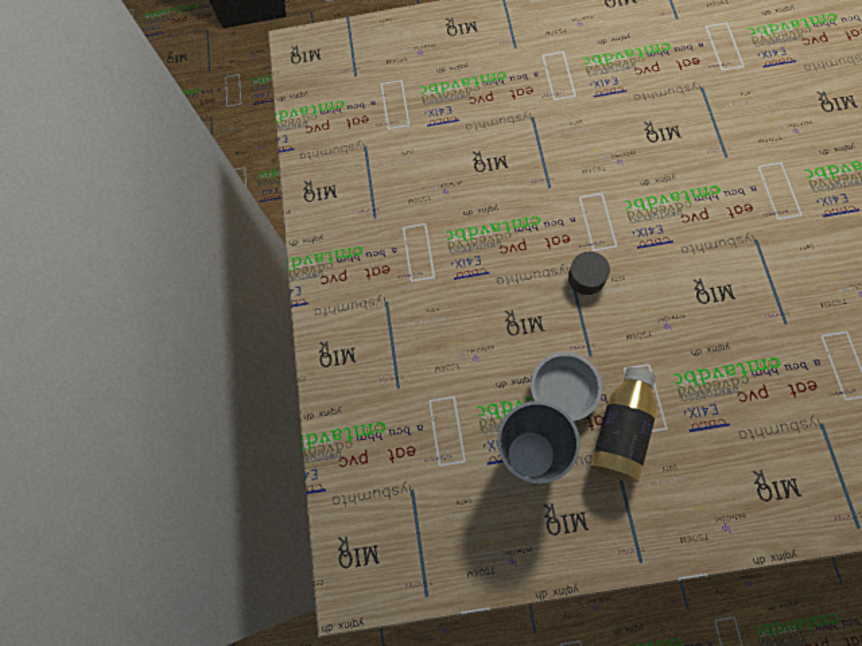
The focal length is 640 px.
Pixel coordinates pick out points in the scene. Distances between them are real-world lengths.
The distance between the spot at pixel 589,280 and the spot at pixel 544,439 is 18cm.
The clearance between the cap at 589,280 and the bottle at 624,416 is 10cm.
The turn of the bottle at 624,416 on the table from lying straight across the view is 70°.
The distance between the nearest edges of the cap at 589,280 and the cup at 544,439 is 16cm.
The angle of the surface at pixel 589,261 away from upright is 90°.
